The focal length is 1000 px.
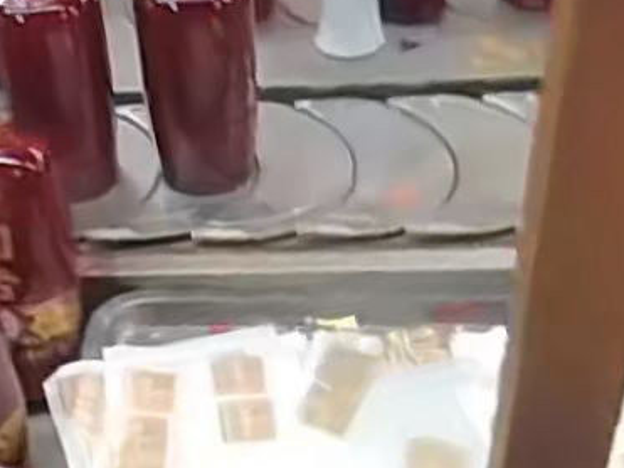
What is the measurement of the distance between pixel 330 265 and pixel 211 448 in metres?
0.172

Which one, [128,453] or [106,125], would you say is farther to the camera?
[106,125]

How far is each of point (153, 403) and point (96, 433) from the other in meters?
0.043

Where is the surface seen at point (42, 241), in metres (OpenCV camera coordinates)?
(-0.169, 0.005, 0.615)

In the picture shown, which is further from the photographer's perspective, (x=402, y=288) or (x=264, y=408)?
(x=402, y=288)

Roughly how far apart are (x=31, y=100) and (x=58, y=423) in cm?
24.6

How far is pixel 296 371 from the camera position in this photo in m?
0.641

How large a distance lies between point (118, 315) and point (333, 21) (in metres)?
0.354

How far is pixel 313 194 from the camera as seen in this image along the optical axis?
76.8 centimetres

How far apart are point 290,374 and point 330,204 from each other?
0.163m

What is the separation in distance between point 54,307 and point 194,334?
99 mm

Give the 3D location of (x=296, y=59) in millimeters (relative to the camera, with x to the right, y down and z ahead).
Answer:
(-14, -156, 901)

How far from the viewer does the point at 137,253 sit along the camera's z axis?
0.698 metres

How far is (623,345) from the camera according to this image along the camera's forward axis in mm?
336

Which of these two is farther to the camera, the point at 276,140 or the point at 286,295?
the point at 276,140

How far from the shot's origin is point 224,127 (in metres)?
0.745

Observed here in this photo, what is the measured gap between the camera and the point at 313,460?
1.950ft

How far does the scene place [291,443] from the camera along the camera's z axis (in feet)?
1.976

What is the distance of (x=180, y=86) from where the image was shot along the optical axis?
28.00 inches

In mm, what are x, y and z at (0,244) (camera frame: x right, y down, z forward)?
(-184, 6, 576)

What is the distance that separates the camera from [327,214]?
747 mm

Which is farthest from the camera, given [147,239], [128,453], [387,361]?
[147,239]

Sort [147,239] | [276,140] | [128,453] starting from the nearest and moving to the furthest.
[128,453] < [147,239] < [276,140]
